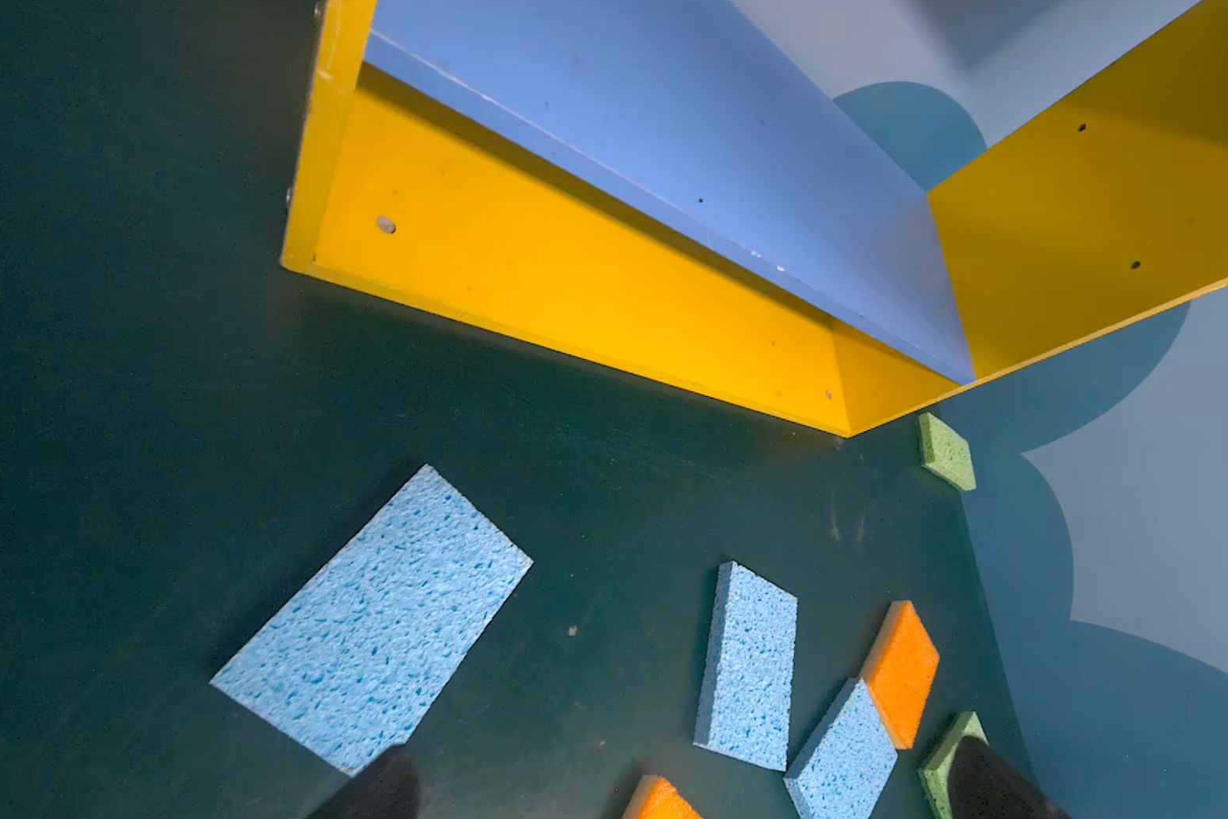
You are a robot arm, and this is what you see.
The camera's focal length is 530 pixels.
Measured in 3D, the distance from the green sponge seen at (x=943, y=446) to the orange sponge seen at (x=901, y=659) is 30.8 centimetres.
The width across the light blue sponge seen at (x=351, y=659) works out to 7.4 centimetres.
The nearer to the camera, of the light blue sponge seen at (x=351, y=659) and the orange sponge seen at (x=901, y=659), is the light blue sponge.
